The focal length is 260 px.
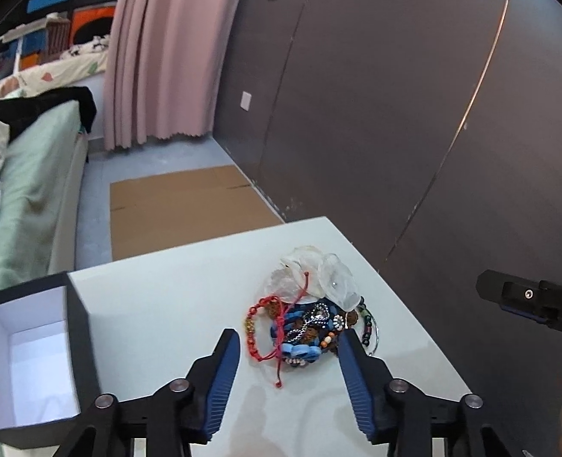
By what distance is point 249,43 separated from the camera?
113.2cm

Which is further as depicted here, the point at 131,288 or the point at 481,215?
the point at 481,215

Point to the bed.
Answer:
[42, 191]

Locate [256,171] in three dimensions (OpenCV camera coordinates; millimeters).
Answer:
(-116, -278, 1252)

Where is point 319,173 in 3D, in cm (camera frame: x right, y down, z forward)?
(13.0, -19.0, 89.0)

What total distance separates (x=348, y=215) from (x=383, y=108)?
346 mm

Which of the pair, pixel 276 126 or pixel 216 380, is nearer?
pixel 216 380

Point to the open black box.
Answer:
(28,363)

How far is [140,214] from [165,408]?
1.06 m

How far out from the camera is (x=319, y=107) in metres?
0.83

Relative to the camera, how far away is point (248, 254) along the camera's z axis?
0.29 meters

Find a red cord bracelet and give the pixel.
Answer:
(264, 333)

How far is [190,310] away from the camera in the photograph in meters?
0.22

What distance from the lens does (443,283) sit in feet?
1.79

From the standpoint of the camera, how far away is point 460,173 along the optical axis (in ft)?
1.57

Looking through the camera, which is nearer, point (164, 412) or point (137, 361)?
point (164, 412)

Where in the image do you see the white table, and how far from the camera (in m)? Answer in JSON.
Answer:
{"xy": [182, 294], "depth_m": 0.231}

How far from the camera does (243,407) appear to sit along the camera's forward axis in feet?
0.54

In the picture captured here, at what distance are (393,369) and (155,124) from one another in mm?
1650

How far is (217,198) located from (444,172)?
2.985 feet

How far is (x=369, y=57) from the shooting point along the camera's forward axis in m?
0.61
